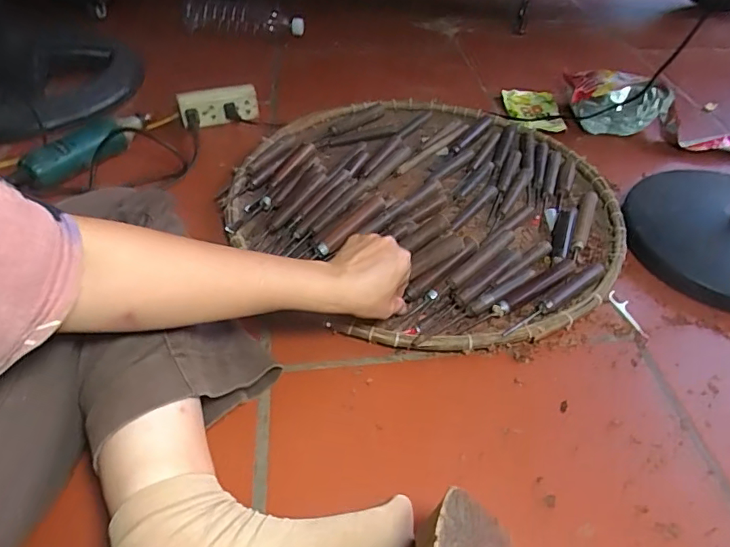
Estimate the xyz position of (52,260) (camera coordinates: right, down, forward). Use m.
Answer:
(-0.188, -0.008, 0.312)

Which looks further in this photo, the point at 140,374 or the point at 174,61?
the point at 174,61

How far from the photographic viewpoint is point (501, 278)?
0.59 metres

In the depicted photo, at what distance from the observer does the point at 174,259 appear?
385 millimetres

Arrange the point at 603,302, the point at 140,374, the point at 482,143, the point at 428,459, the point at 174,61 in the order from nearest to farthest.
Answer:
the point at 140,374 → the point at 428,459 → the point at 603,302 → the point at 482,143 → the point at 174,61

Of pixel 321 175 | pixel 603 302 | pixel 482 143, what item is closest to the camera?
pixel 603 302

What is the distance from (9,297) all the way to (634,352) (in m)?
0.56

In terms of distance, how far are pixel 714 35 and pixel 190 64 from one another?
1349mm

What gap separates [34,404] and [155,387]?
0.296ft

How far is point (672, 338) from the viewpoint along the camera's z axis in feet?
1.82

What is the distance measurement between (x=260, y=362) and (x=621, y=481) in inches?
13.89

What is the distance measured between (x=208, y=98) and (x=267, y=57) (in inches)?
15.94

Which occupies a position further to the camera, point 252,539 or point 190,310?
point 190,310

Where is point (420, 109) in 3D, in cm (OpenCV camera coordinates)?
(10.1, -29.3, 89.9)

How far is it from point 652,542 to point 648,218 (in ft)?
1.36

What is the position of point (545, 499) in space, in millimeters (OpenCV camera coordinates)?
(159, 198, 429)

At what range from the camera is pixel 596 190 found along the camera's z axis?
0.73 m

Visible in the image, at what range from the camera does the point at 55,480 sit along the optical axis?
41.1cm

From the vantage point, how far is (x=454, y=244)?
1.942 feet

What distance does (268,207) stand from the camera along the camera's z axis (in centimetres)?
68.9

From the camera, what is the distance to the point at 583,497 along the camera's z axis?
0.43m

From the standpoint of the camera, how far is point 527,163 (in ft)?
2.49

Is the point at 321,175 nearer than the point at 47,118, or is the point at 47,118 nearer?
the point at 321,175
